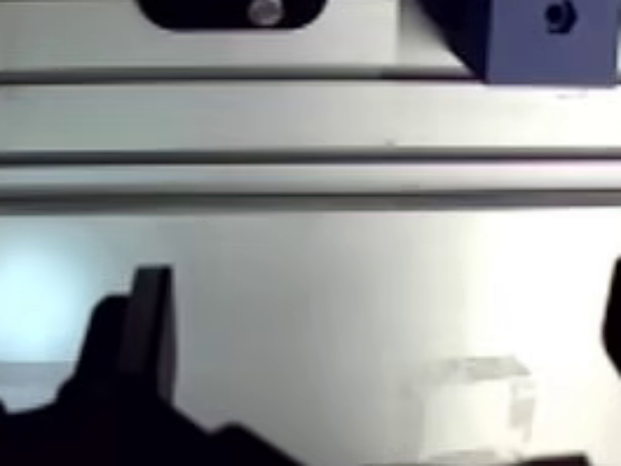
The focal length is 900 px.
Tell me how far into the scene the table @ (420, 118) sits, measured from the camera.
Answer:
The table @ (420, 118) sits about 52.5cm away.
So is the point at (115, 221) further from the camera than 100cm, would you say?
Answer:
no
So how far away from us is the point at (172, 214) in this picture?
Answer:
Around 52.2cm.
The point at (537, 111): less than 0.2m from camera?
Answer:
no
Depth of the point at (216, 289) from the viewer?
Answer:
Somewhere near 54.5cm.
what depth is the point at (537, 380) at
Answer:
60.2cm, roughly.
